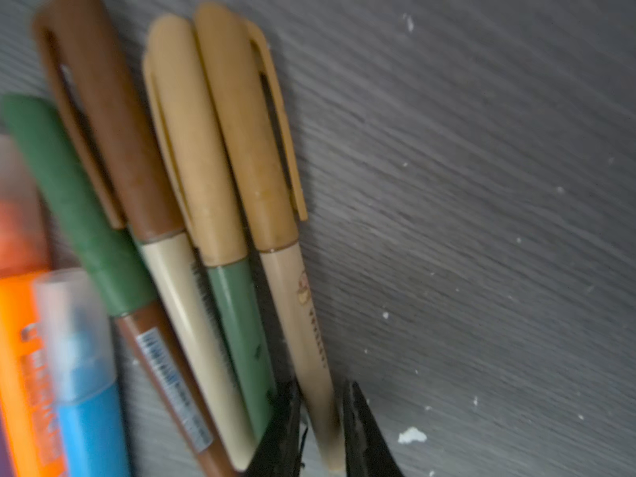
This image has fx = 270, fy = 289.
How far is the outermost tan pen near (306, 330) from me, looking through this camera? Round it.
The outermost tan pen near (306, 330) sits about 8 cm away.
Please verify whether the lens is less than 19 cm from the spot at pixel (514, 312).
yes
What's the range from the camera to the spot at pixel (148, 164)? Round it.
It's 7 cm away.
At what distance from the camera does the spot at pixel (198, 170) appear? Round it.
Roughly 7 cm from the viewpoint.
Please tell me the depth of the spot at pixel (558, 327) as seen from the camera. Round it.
The depth is 9 cm.
